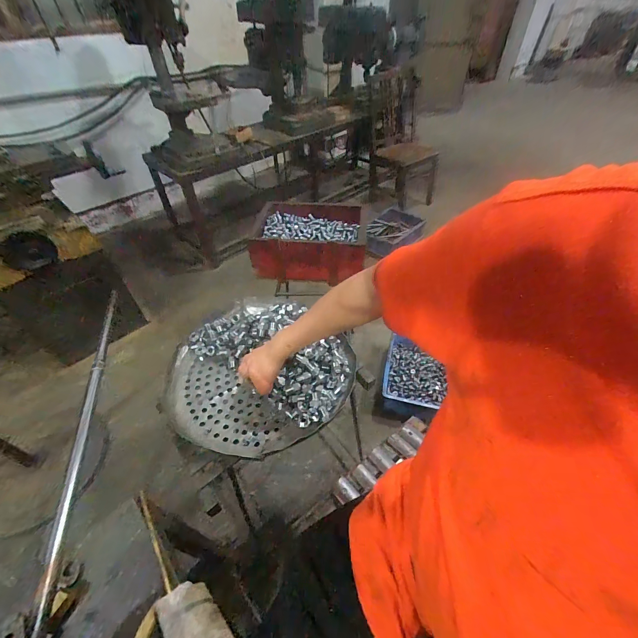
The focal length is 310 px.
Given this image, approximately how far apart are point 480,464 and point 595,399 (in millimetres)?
92

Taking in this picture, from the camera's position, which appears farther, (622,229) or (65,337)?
(65,337)

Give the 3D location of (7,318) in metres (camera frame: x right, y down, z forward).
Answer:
(-1.382, -0.004, 1.367)

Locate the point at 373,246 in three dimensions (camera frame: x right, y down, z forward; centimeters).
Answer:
(36.4, -48.3, 203.9)

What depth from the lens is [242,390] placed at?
64.3cm

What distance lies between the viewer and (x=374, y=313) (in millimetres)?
443

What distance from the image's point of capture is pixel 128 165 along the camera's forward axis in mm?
1389

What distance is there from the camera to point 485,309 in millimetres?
210

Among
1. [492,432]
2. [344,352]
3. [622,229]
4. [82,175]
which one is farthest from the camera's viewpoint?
[82,175]

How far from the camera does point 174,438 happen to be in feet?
1.905

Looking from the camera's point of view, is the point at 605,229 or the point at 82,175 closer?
the point at 605,229

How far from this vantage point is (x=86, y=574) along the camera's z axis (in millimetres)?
434

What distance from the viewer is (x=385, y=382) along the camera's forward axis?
1.421 metres

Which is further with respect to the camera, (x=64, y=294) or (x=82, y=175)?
(x=64, y=294)

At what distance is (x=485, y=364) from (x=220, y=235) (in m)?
1.713

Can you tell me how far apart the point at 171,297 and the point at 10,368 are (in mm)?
785

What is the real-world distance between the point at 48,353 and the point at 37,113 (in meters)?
1.041

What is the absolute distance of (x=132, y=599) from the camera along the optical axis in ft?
1.425

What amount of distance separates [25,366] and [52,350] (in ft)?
0.399

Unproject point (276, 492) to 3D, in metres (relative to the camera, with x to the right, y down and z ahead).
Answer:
(-0.162, 0.656, 1.164)

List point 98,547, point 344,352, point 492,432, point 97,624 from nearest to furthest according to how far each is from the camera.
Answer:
point 492,432 < point 97,624 < point 98,547 < point 344,352

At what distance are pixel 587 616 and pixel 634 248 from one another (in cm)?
19.5

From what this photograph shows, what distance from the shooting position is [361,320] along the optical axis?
45.2 centimetres
